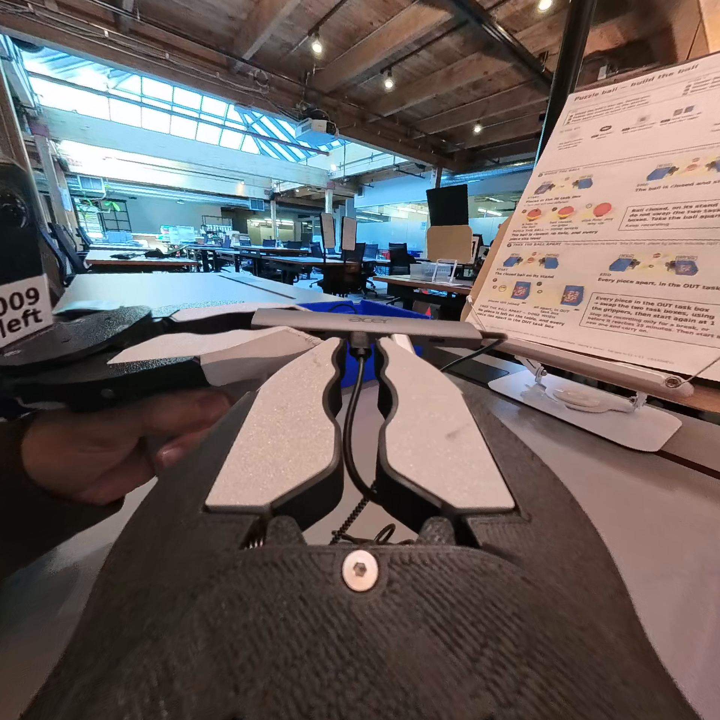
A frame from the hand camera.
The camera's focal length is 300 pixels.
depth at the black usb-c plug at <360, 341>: 0.148 metres
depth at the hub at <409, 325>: 0.159 metres
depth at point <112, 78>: 4.503 metres
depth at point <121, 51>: 3.716 metres
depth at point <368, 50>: 3.883 metres
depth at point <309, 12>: 3.504 metres
